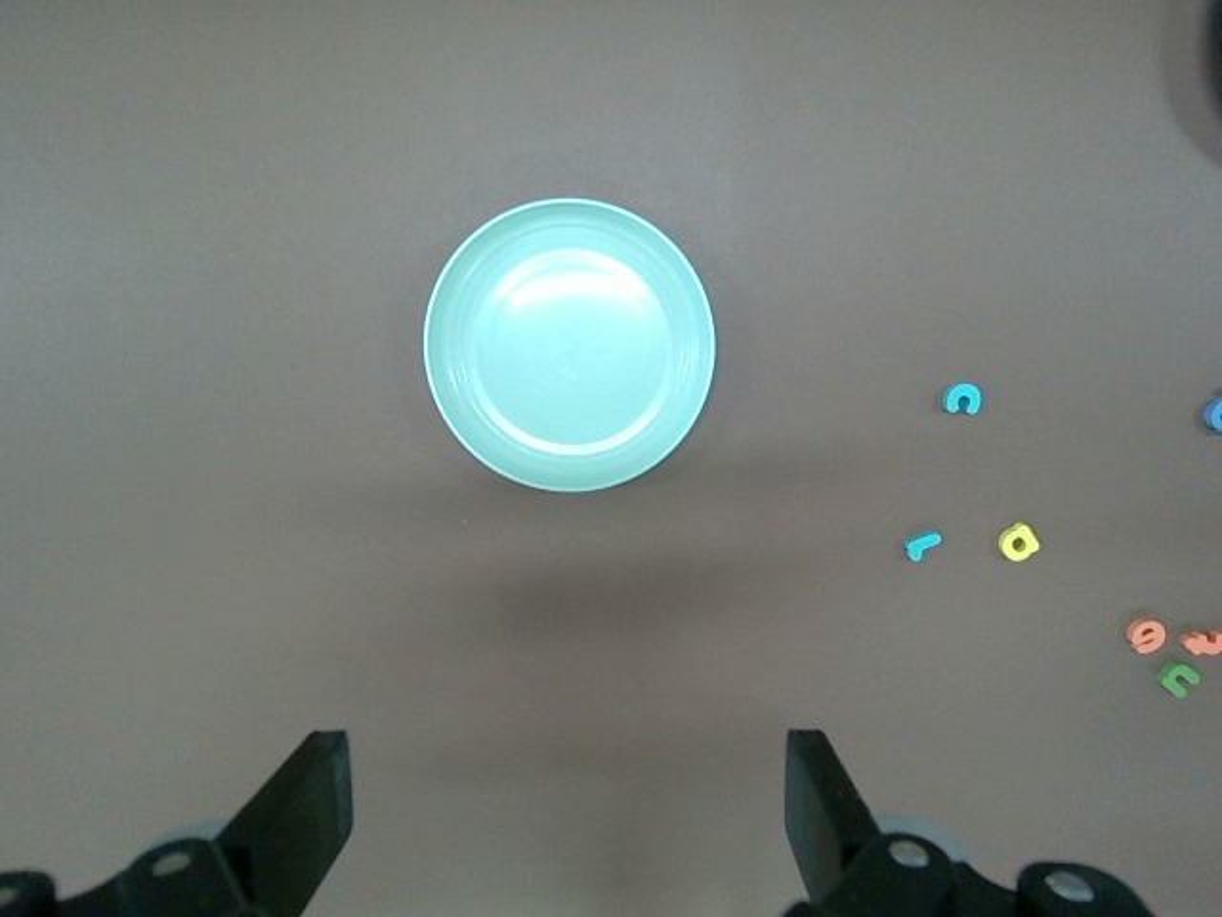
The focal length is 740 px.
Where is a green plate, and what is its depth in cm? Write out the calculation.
Location: (569, 344)
Endpoints: (569, 199), (569, 490)
Apparent span = 490 - 199 = 291 px
Actual span ≈ 19.6 cm
Depth = focal length × actual span / apparent span = 740 × 19.6 / 291 = 49.8 cm
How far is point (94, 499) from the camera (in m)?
0.544
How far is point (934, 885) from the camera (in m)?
0.098
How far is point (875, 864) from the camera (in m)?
0.104
